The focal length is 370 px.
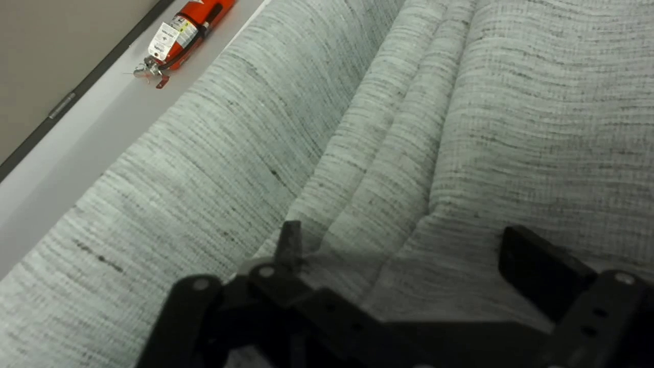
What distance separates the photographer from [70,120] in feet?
4.94

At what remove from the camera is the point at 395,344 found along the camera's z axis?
7.7cm

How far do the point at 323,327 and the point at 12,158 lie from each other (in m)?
1.76

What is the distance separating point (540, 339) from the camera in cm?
8.7

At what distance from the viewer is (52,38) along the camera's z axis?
1367 millimetres

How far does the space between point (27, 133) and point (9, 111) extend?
0.349ft

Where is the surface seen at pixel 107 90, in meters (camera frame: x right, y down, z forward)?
(-0.929, -0.397, 1.567)

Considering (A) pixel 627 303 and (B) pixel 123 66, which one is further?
(B) pixel 123 66

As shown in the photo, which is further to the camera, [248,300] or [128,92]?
[128,92]

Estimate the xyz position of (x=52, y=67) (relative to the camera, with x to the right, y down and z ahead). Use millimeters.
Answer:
(-1040, -441, 1408)

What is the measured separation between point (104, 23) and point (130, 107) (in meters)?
0.36

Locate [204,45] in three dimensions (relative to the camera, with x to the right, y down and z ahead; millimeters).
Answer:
(-535, -595, 1601)

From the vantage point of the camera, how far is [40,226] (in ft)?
4.26

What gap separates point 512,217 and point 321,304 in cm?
11.2

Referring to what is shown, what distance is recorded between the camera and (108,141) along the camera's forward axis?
4.729 ft

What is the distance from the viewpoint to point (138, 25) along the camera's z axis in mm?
1672

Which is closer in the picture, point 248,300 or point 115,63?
point 248,300

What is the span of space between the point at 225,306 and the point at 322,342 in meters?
0.04

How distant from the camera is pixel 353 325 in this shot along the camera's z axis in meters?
0.09

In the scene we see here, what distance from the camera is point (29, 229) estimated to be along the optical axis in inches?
51.25

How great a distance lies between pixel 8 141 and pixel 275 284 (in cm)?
171.4
